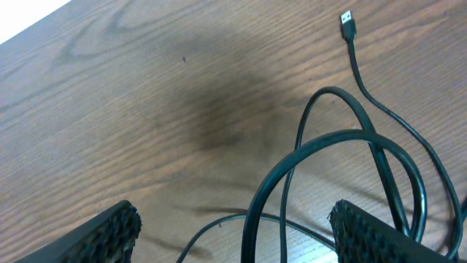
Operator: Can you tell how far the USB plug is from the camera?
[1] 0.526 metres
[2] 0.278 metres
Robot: 2
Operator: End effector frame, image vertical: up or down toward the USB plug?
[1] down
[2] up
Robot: 2
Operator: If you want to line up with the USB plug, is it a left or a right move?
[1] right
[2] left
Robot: 1
